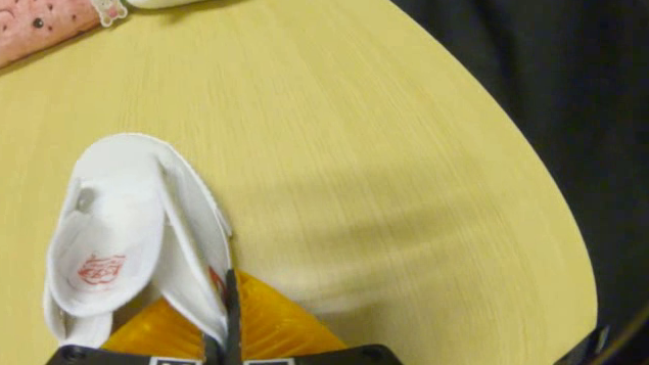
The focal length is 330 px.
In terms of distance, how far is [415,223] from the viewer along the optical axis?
196 mm

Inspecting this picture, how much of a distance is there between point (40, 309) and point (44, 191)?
0.106m

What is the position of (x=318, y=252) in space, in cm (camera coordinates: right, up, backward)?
(-0.2, -4.5, -18.4)

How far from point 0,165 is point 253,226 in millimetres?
239

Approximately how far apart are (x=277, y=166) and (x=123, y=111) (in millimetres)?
140

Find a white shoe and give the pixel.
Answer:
(126, 242)

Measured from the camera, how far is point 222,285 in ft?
0.434

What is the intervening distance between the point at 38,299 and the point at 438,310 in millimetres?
247

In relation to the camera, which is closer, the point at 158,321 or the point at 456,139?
the point at 158,321

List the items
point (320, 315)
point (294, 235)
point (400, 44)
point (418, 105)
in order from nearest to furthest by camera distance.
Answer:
point (320, 315) → point (294, 235) → point (418, 105) → point (400, 44)

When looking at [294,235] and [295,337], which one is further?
[294,235]

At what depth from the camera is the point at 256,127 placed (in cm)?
22.3

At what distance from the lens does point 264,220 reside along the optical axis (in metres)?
0.191

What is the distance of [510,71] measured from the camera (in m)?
0.567

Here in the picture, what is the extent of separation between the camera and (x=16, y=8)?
7.70 inches

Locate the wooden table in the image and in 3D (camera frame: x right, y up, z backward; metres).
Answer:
(388,160), at (0.043, 0.016, -0.216)

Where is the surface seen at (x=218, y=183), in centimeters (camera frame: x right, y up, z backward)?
(-6.6, -0.2, -20.0)

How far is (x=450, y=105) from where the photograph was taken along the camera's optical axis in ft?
0.795

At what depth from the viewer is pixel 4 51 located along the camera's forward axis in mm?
224
